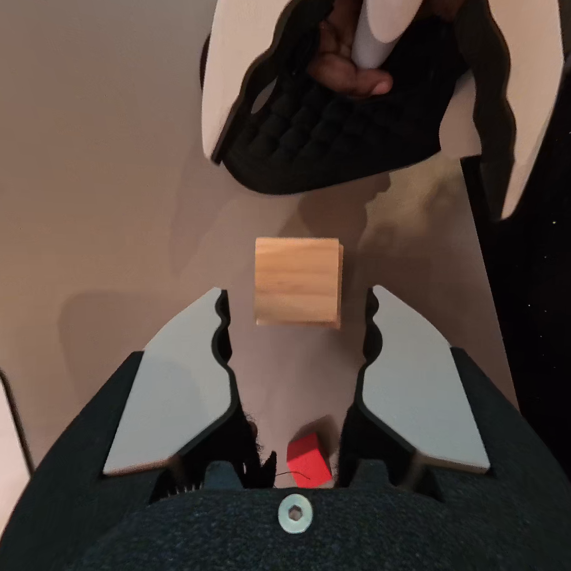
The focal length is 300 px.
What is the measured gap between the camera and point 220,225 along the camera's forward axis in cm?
23.0

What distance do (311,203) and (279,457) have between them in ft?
0.654

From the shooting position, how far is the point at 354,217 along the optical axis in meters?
0.227

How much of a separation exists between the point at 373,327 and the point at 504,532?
59 millimetres

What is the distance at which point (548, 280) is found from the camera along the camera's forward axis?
0.229 metres

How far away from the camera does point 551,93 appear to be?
0.356ft

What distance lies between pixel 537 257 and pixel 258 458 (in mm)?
276

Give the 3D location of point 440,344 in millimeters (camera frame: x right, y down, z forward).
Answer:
(48, 19, 89)

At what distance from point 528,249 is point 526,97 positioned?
0.574 ft

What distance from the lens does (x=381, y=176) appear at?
227 millimetres

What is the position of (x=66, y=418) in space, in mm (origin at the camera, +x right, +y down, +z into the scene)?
(-171, 105, 229)

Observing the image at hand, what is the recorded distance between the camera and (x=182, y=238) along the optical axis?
23.1cm

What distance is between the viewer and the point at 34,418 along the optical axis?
0.230 metres

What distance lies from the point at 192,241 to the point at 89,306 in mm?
94

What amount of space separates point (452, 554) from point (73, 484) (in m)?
0.069

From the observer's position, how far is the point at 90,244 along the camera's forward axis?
0.233 metres

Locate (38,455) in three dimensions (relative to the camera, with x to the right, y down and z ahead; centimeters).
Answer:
(-19.4, 13.5, 22.9)

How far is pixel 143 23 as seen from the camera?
23.5 cm
